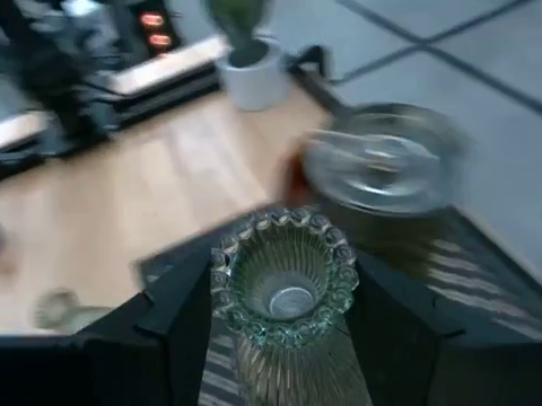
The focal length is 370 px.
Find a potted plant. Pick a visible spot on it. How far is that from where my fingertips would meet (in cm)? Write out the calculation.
Where the fingertips would meet: at (281, 263), depth ≈ 10.9 cm
Potted plant: at (251, 65), depth ≈ 54.7 cm
Ahead = object depth - fingertip depth = 54.7 - 10.9 = 43.8 cm
Right of the fingertips ≈ -0.2 cm
Down from the fingertips ≈ -22.1 cm
Total distance = sqrt(ahead^2 + right^2 + down^2) = sqrt(43.8^2 + (-0.2)^2 + (-22.1)^2) = 49.1 cm
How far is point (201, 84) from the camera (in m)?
0.638
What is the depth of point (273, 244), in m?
0.103
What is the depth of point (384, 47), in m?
2.091
